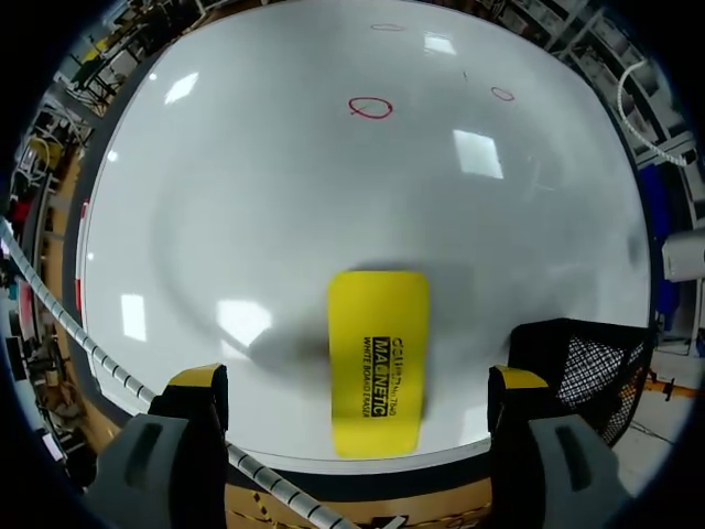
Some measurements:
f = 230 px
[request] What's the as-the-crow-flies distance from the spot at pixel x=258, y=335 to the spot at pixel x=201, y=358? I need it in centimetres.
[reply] 5.4
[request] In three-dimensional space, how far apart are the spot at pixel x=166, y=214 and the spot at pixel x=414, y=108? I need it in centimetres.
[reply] 21.1
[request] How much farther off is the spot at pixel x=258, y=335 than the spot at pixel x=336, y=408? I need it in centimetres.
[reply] 2.7
